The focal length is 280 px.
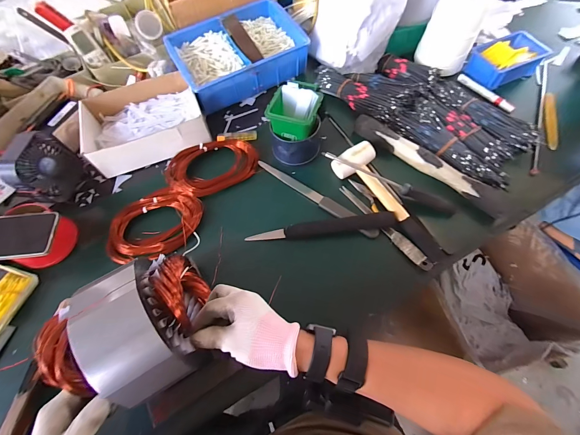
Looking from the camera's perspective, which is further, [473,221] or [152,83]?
[152,83]

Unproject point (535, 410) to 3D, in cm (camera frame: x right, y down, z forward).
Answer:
(23.8, 18.7, 27.7)

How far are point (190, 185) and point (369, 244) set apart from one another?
0.380 meters

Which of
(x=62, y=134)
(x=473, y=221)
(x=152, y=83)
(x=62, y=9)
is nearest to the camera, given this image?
(x=473, y=221)

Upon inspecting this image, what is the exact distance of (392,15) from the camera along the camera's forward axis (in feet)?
1.978

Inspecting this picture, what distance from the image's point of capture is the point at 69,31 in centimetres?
64.3

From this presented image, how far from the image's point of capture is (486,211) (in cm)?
51.7

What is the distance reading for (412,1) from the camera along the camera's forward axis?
626mm

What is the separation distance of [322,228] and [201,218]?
0.234 metres

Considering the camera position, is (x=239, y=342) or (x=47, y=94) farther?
(x=47, y=94)

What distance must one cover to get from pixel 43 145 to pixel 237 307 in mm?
542

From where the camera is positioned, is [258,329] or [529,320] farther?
[529,320]

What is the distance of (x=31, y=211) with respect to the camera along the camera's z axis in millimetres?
540

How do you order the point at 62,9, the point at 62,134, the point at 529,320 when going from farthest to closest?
the point at 529,320, the point at 62,9, the point at 62,134

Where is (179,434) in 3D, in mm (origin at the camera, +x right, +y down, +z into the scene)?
(-161, 315, 413)

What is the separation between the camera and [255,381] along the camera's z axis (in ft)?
1.432

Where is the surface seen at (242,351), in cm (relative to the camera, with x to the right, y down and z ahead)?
(-5.2, 14.7, 31.3)

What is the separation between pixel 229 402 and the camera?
0.428 meters

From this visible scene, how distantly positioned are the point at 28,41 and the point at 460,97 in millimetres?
1094

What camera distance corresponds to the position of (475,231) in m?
0.513

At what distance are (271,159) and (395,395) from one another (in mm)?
457

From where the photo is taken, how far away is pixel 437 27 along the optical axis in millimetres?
628

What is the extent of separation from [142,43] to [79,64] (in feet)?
0.622
